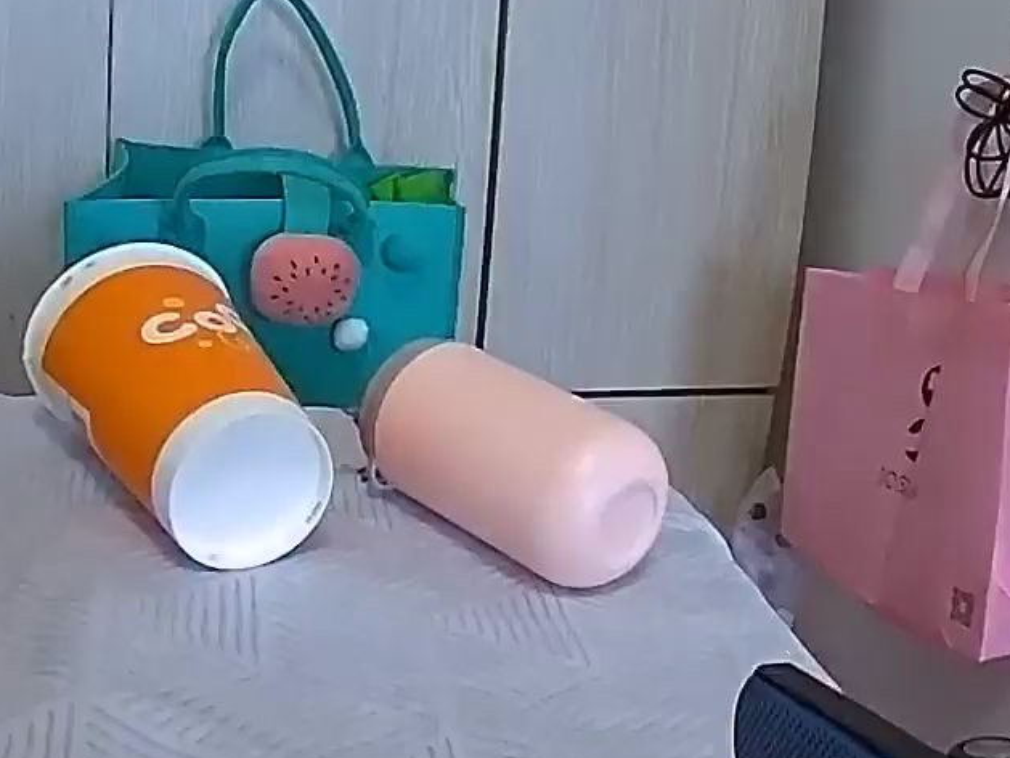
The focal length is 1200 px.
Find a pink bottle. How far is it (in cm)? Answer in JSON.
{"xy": [514, 463], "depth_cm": 40.2}
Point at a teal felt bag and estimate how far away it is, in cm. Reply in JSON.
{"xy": [273, 254], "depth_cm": 85.1}
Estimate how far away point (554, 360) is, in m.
1.184
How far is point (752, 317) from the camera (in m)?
1.218
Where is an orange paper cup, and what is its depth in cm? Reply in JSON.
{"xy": [177, 402], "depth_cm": 39.2}
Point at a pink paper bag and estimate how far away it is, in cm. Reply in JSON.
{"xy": [932, 463], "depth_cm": 84.5}
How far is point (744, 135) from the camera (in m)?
1.148
